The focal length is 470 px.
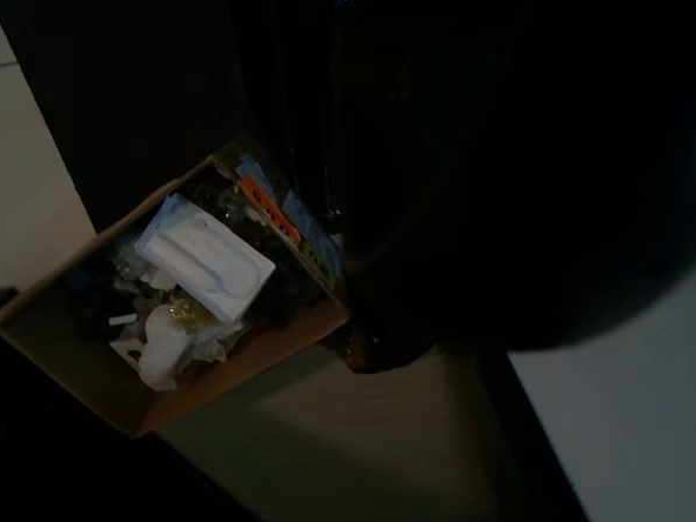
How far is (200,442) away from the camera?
93.8cm

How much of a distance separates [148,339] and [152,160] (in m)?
0.257

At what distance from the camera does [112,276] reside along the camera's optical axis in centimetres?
70.5

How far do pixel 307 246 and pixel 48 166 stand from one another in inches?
16.23

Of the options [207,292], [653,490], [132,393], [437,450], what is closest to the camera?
[653,490]

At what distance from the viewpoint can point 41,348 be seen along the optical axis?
0.651 meters

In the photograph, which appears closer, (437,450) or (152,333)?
(152,333)

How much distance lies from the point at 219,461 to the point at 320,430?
0.775ft

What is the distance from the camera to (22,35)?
0.601m

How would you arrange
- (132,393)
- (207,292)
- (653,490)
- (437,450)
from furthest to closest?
(437,450)
(132,393)
(207,292)
(653,490)

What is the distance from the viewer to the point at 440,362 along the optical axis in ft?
2.703

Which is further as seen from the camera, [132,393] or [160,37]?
[132,393]

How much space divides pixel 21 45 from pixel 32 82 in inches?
1.80

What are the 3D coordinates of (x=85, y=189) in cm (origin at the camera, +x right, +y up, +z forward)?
(-39.4, 10.7, 69.3)

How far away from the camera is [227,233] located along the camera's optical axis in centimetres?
59.0

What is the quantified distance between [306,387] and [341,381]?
0.067 meters

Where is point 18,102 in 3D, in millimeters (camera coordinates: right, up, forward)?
(-458, 219, 640)

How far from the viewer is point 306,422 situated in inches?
35.51

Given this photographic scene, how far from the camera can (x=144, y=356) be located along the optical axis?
666mm

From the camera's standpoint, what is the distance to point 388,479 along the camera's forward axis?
38.11 inches

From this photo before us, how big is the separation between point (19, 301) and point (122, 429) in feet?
0.790

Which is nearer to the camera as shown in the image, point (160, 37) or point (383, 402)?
point (160, 37)

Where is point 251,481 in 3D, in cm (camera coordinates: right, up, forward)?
(-20.7, -47.2, 98.8)
